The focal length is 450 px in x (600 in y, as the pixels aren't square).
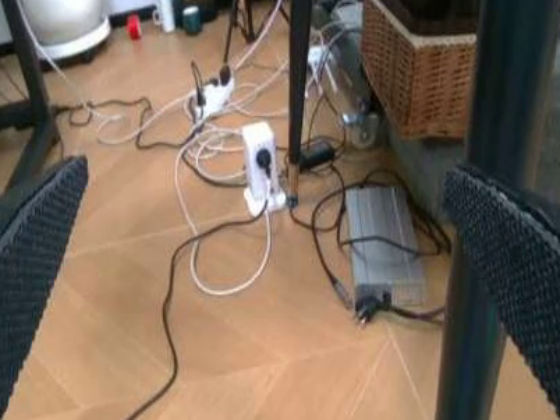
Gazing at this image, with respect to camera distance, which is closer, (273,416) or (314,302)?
(273,416)

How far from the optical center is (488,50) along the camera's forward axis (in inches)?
11.97

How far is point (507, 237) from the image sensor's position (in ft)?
0.340

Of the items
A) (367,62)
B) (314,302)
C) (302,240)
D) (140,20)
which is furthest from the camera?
(140,20)

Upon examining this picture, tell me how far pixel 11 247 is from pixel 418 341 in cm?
85.0

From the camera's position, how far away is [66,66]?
209.3 centimetres

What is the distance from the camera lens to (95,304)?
3.277ft

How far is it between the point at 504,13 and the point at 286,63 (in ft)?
5.005

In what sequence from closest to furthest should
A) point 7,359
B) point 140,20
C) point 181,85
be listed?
point 7,359
point 181,85
point 140,20

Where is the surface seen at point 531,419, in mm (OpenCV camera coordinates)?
(385, 240, 757)

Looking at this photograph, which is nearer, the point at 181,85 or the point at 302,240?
the point at 302,240

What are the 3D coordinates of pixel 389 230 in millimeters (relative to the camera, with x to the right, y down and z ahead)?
(233, 31, 1004)

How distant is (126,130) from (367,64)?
2.786ft

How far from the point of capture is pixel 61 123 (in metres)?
1.672

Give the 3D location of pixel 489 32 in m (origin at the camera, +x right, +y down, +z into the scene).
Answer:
(0.135, -0.086, 0.300)

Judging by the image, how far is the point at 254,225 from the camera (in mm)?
1133

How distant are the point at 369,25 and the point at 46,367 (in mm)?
997

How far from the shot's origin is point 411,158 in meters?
1.138

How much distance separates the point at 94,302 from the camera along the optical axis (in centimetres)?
100.4

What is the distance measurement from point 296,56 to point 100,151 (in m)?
0.834

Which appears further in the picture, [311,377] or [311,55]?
[311,55]

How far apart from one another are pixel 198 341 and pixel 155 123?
2.771ft

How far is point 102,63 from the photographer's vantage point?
6.807 ft
